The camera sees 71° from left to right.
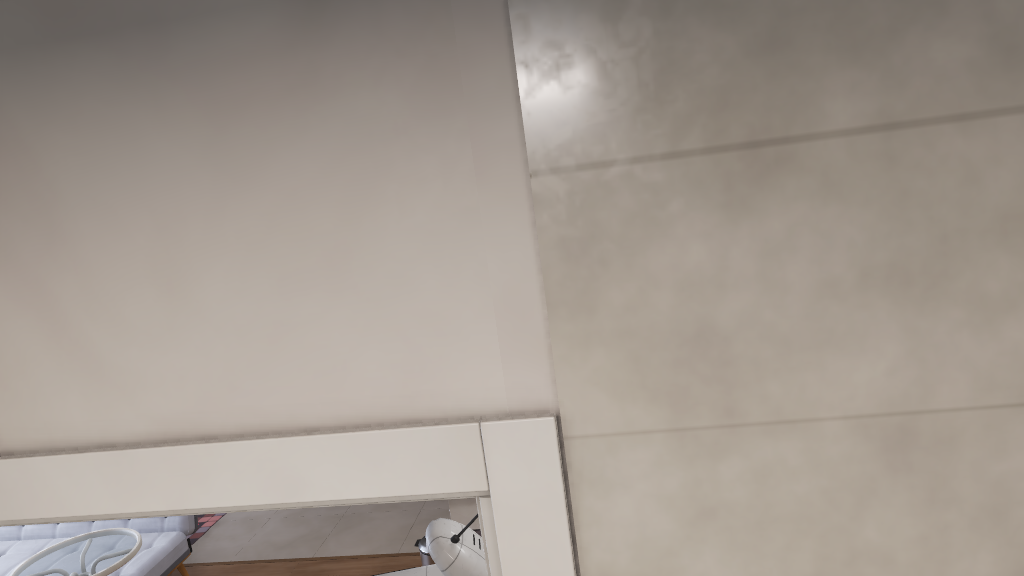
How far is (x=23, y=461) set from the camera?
919mm

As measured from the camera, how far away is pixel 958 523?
0.783 meters

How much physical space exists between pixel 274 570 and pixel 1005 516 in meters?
4.770

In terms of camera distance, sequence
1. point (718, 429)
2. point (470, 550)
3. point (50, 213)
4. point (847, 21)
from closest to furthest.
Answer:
point (847, 21) < point (718, 429) < point (50, 213) < point (470, 550)

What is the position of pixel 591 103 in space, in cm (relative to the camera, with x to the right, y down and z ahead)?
(8.3, -19.2, 75.3)

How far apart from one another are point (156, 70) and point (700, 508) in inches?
31.09

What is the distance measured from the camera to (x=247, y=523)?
548.7 cm

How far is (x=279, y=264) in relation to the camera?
839mm

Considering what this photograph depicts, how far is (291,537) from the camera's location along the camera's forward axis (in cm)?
517.1

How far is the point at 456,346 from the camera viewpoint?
0.828 metres

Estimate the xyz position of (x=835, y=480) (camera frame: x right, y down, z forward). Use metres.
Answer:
(0.355, 0.211, 0.793)

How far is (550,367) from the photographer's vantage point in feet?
2.682

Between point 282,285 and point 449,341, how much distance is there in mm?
207

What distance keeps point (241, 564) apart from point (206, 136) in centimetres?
478.2

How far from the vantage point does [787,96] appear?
72.6 cm

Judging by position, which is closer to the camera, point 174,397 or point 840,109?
point 840,109

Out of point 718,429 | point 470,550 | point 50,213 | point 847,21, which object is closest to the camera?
point 847,21

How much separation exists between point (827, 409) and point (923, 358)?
10.9 centimetres

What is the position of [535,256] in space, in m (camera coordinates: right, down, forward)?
(0.026, -0.035, 0.796)

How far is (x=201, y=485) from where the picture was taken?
890 millimetres

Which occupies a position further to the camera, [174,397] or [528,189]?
[174,397]

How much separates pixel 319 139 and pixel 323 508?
17.269ft

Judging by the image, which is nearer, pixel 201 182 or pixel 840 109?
pixel 840 109
